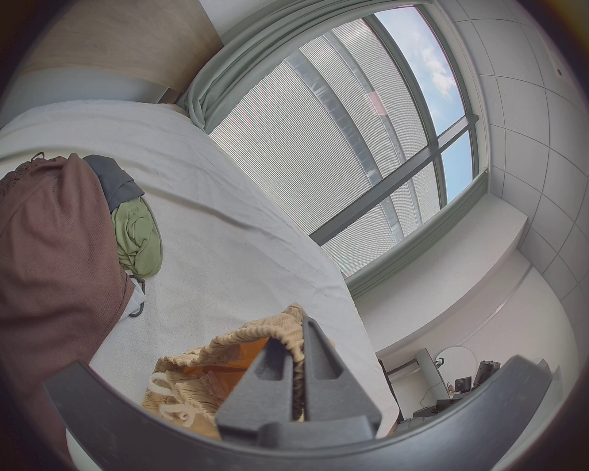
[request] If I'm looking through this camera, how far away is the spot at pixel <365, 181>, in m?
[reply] 1.38m
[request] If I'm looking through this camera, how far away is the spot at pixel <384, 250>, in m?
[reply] 1.77m
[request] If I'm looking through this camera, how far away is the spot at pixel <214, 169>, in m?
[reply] 0.66m
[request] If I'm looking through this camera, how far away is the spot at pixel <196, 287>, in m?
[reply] 0.28m
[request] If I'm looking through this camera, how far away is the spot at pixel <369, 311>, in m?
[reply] 1.83m
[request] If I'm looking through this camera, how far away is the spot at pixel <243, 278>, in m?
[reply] 0.41m
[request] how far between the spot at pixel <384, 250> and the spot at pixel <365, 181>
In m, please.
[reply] 0.90m
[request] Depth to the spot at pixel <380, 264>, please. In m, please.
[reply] 1.72m
